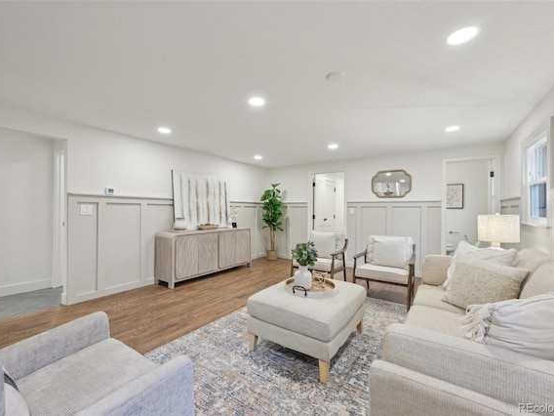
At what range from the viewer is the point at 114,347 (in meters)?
1.31

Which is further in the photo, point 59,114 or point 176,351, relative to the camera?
point 59,114

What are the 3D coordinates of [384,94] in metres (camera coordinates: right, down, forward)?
(1.00, -1.06, 2.35)

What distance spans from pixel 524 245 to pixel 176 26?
4.10 m

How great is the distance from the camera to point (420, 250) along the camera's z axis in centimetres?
468

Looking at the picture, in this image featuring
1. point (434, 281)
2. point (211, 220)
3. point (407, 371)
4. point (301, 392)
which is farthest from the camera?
point (211, 220)

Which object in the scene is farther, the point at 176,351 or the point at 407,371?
the point at 176,351

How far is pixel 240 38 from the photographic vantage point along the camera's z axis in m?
1.57

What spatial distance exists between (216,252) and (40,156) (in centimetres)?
304

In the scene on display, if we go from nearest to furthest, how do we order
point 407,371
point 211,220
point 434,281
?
point 407,371 → point 434,281 → point 211,220

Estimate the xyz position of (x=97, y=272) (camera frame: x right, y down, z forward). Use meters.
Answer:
(-2.45, 0.88, 3.30)

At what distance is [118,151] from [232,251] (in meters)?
2.55

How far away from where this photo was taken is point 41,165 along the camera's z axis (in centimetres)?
365

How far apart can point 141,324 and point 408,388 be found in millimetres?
2512

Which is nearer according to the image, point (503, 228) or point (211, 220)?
point (503, 228)

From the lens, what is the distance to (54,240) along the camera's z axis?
373cm

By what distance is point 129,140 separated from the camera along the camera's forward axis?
3.70 m

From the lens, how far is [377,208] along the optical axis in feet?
16.6

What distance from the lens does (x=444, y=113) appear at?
2.83 meters

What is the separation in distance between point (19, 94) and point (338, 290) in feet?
11.7

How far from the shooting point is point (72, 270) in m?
3.07

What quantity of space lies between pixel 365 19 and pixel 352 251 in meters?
4.55

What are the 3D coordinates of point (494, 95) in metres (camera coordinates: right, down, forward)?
(2.00, -1.04, 2.37)
